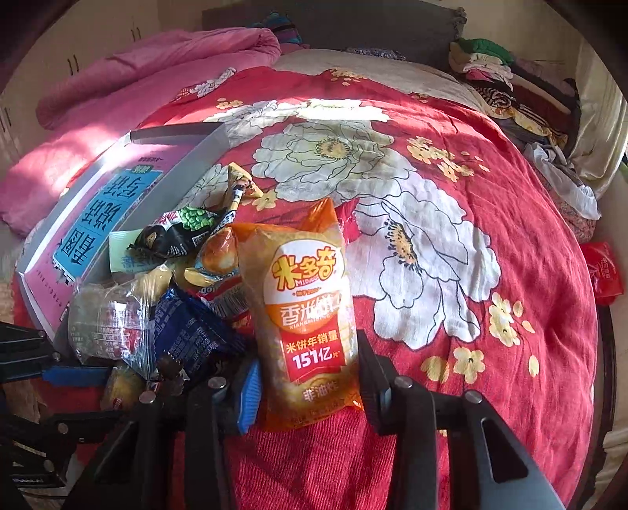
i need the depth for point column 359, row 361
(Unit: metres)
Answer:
Roughly 0.096 metres
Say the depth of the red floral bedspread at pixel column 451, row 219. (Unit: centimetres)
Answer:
Roughly 16.1 centimetres
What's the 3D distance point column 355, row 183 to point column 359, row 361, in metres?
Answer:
Roughly 0.144 metres
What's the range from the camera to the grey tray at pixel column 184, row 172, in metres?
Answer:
Roughly 0.206 metres
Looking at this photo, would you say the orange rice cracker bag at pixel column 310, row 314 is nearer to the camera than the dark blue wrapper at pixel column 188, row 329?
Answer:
Yes
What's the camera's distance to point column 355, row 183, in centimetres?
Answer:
Roughly 18.6 centimetres
